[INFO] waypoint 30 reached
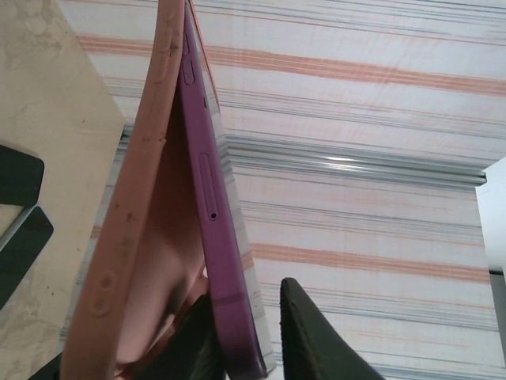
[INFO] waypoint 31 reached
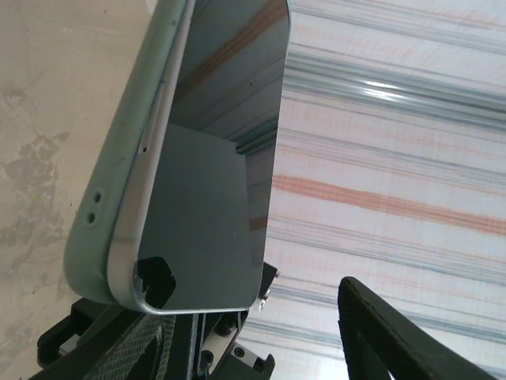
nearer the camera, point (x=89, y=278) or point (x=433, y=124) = Point (x=89, y=278).
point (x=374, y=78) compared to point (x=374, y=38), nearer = Point (x=374, y=38).
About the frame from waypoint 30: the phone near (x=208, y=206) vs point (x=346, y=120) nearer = The phone near (x=208, y=206).
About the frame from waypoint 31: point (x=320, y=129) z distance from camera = 69.1 centimeters.
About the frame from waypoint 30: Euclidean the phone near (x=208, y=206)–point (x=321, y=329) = 3.8 centimeters.
